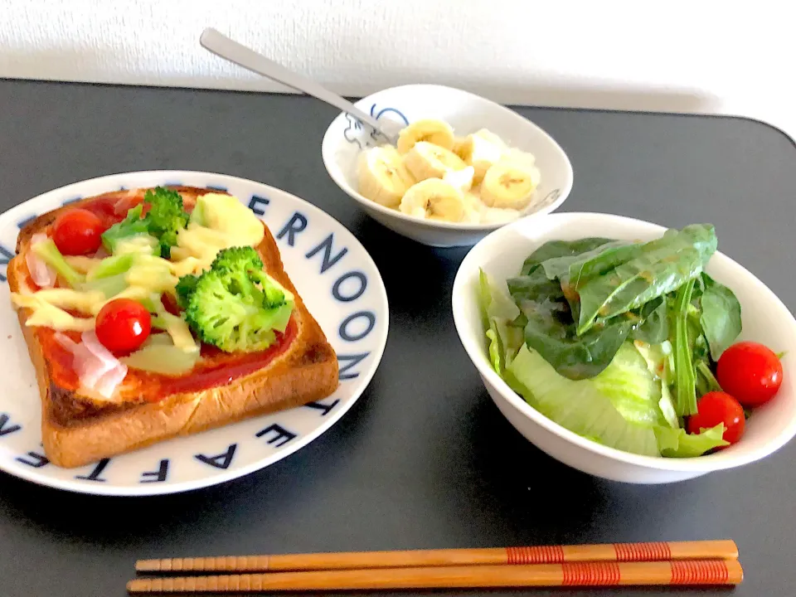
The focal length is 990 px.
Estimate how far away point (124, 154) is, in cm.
53.8
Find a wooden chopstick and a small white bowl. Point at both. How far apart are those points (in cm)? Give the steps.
Wooden chopstick: pixel (450, 556), depth ~ 36.2 cm
Small white bowl: pixel (463, 124), depth ~ 56.6 cm
Difference across the image ~ 19.4 cm
Depth difference = 56.6 - 36.2 = 20.4 cm
Total distance = sqrt(difference across the image**2 + depth difference**2) = sqrt(19.4**2 + 20.4**2) = 28.2 cm
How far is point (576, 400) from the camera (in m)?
0.379
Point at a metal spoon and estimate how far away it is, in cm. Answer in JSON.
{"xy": [282, 75], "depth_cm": 53.1}
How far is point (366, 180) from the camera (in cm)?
50.1
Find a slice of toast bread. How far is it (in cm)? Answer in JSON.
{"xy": [179, 410], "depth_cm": 38.9}
